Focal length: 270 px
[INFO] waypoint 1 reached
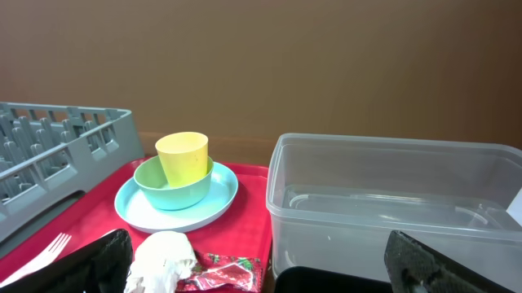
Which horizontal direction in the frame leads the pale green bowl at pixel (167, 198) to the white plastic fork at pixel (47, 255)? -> Left
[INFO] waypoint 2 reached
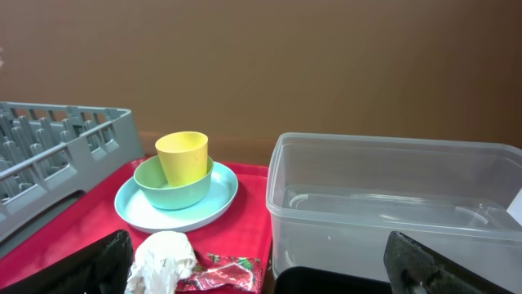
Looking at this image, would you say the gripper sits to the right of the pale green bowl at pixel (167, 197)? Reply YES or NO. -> YES
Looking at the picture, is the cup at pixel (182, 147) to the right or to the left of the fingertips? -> Left
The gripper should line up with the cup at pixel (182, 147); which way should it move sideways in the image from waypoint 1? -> Left
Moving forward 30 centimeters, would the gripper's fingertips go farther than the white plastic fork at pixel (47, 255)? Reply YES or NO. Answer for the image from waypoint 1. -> YES
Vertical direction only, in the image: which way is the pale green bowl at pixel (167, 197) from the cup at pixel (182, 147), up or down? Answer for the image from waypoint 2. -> Down
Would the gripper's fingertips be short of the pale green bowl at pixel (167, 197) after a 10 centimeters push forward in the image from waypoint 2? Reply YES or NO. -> YES
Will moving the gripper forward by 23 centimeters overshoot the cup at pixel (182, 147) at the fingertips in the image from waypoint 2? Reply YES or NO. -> NO
